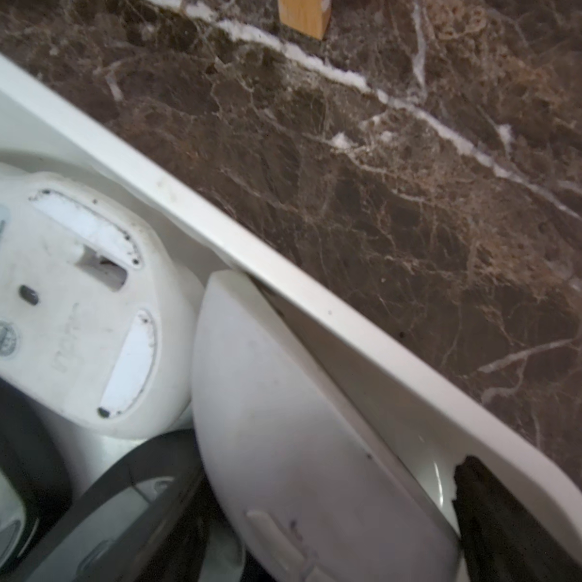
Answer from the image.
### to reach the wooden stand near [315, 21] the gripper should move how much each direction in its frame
Left 0.7 cm / up 12.0 cm / forward 9.8 cm

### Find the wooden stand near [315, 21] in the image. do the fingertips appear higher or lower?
Lower

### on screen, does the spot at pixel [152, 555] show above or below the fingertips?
Below

